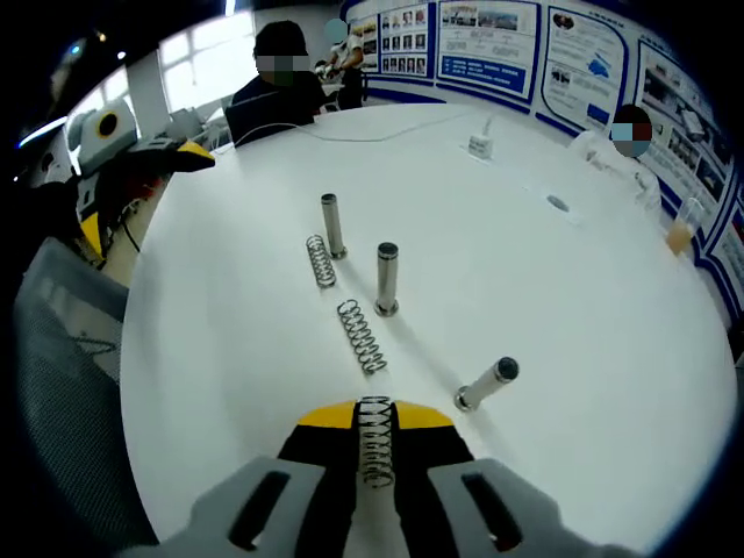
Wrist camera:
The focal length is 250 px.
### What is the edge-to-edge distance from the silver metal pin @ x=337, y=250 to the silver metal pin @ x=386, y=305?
~5.7 cm

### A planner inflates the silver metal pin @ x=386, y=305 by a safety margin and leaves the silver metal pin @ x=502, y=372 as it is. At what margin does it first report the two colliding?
~7.0 cm

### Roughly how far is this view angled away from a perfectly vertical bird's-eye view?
~40 deg

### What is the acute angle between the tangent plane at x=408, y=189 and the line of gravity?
~90 deg

